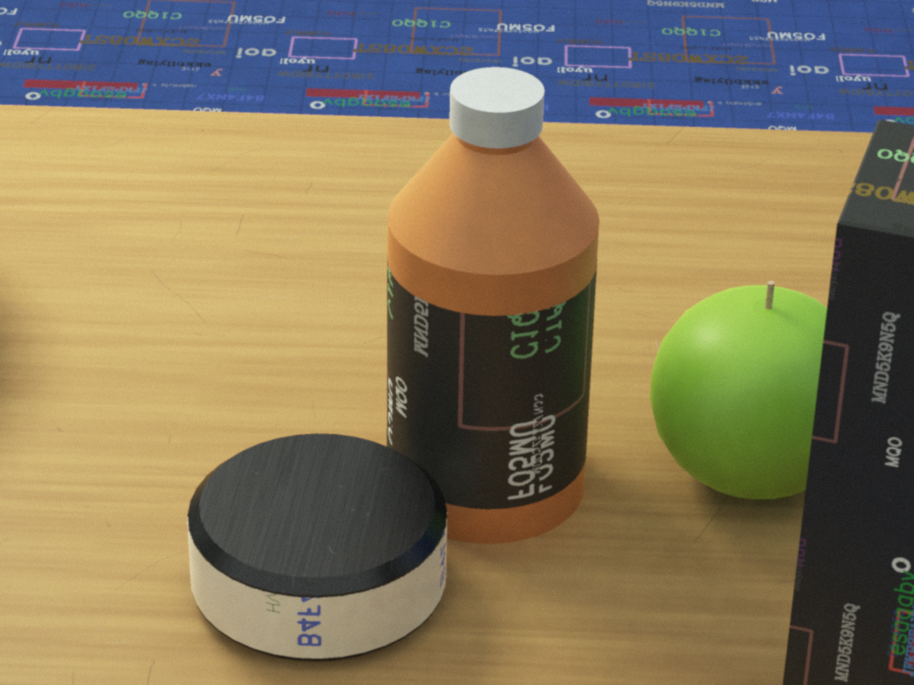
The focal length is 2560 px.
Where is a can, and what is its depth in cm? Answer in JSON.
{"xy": [317, 546], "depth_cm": 81.7}
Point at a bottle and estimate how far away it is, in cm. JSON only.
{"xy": [493, 316], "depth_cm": 82.3}
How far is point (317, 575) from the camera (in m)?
0.81
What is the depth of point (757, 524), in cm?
88.8
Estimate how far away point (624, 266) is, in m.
1.02
